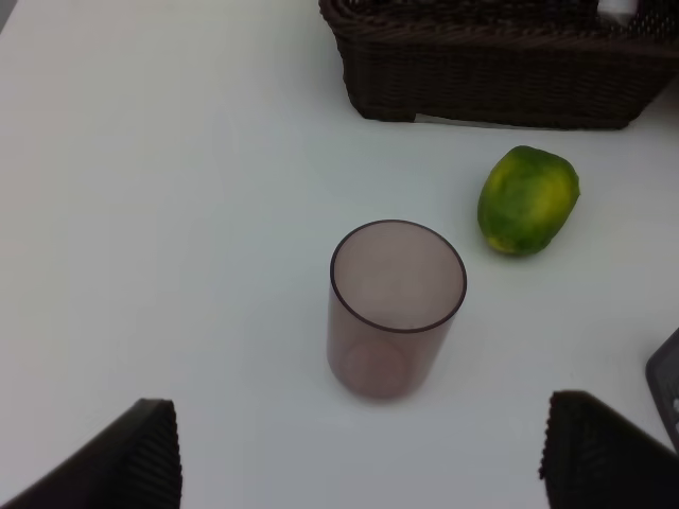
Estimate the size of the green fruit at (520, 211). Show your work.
True span ≈ 7.5 cm
Edges: (501, 251), (550, 154)
Span in pixels = √((550 − 501)² + (251 − 154)²) = 109 px
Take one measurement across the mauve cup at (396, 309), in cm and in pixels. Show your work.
True span ≈ 10.6 cm
Edges: (394, 397), (400, 220)
Span in pixels = √((400 − 394)² + (397 − 220)²) = 177 px
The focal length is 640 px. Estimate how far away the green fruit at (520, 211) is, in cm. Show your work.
Distance from the camera = focal length × true span / span in pixels = 640 × 7.5 / 109 = 44.0 cm
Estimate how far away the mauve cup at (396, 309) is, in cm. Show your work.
Distance from the camera = focal length × true span / span in pixels = 640 × 10.6 / 177 = 38.3 cm
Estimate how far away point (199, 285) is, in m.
0.431
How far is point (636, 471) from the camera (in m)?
0.090
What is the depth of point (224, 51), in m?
0.574
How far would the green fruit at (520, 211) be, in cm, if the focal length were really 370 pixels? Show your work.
Distance from the camera = focal length × true span / span in pixels = 370 × 7.5 / 109 = 25.5 cm
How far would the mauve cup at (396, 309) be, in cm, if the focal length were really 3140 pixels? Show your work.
Distance from the camera = focal length × true span / span in pixels = 3140 × 10.6 / 177 = 188.0 cm
